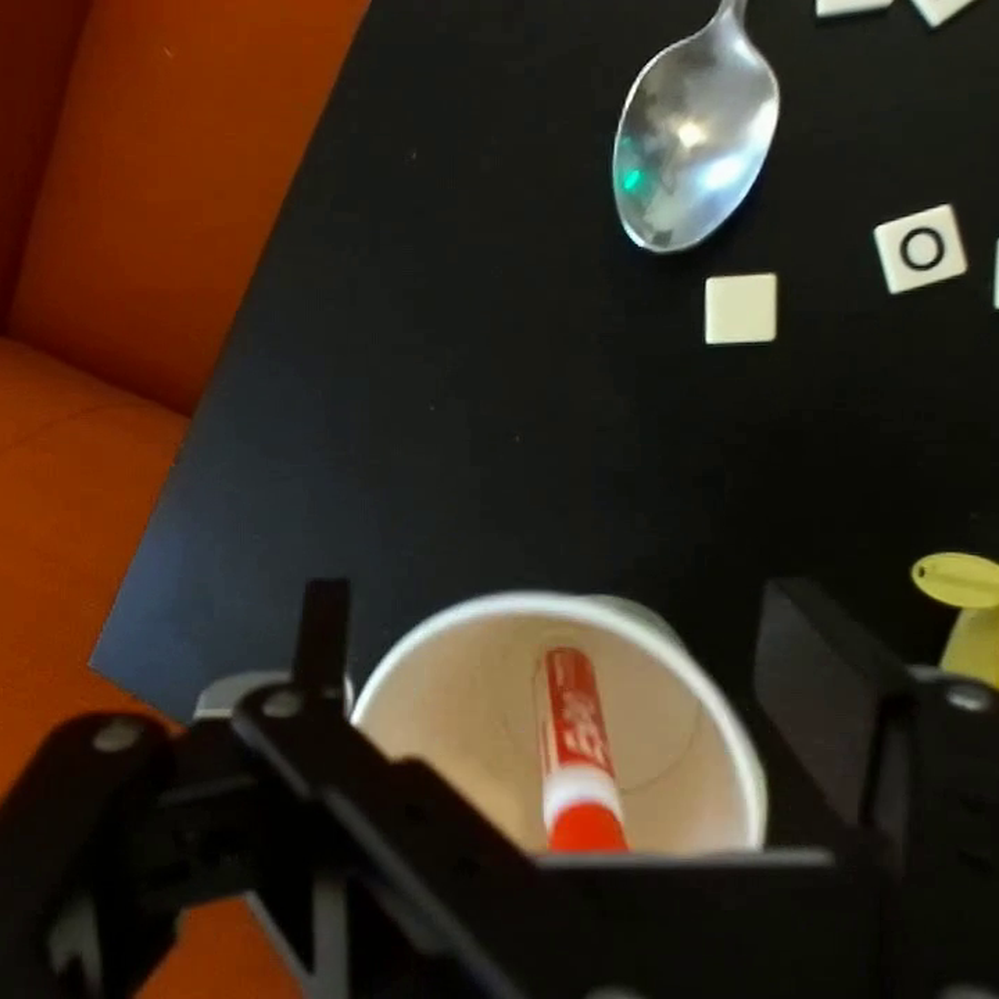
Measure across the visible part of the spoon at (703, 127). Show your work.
Physical size ≈ 4.1 cm
Edge pixels: (627, 100), (767, 150)
Size in the image = √((767 - 627)² + (150 - 100)²) = 149 px
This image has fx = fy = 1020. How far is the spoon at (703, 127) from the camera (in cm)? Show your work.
Distance = focal length · physical size / size in the image = 1020 · 4.1 / 149 = 28.1 cm
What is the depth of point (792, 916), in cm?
8.9
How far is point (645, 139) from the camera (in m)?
0.285
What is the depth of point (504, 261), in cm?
31.3
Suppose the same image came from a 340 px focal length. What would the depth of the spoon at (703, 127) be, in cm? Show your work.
Distance = focal length · physical size / size in the image = 340 · 4.1 / 149 = 9.4 cm
